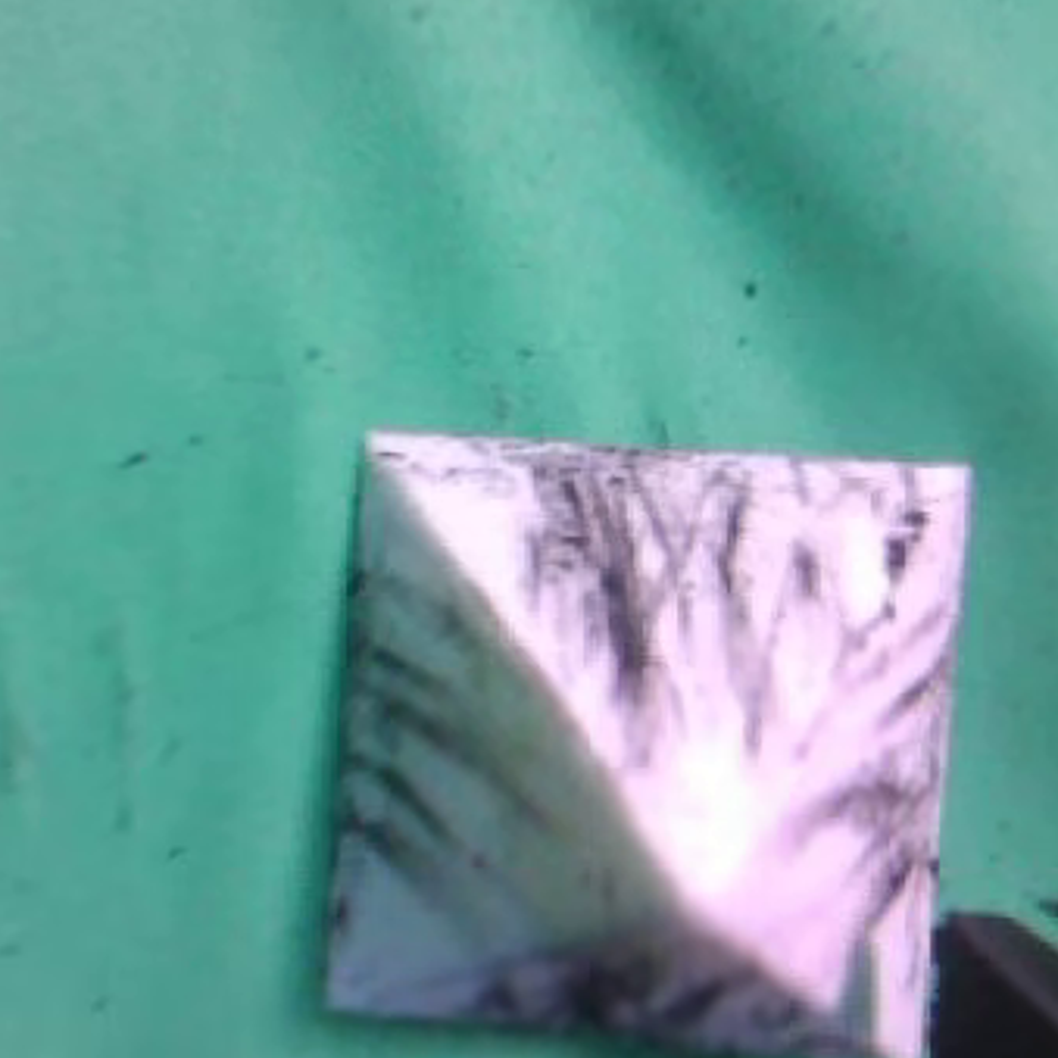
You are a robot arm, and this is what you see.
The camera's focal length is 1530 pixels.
Q: Please work out how wide the pyramid near <650, 681> is.
Options: 3.3 centimetres | 6.0 centimetres
A: 6.0 centimetres
Q: i need the depth for the pyramid near <650, 681>
Options: 10.3 centimetres | 15.1 centimetres | 7.0 centimetres
A: 15.1 centimetres
